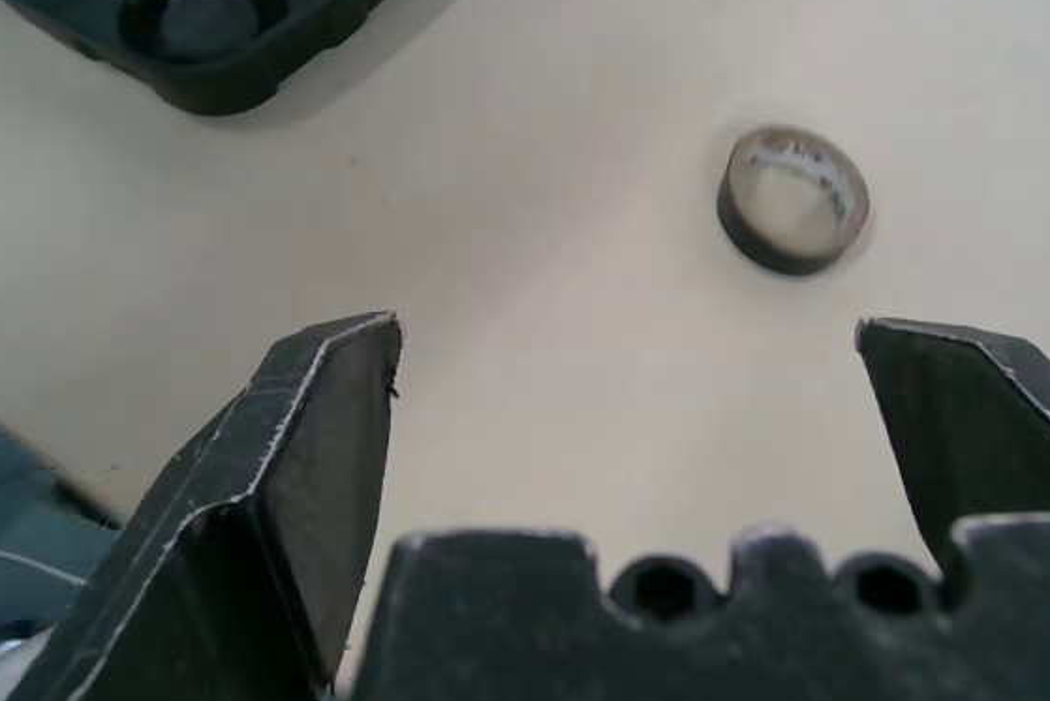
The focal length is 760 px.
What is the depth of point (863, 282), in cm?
26.9
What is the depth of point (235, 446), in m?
0.063
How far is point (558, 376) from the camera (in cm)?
24.4
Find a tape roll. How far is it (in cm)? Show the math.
Pixel: (793, 205)
Edge pixels: (728, 169), (857, 234)
Size in the image = √((857 - 728)² + (234 - 169)²) = 144 px
Physical size ≈ 5.1 cm
Distance = focal length × physical size / size in the image = 760 × 5.1 / 144 = 26.9 cm
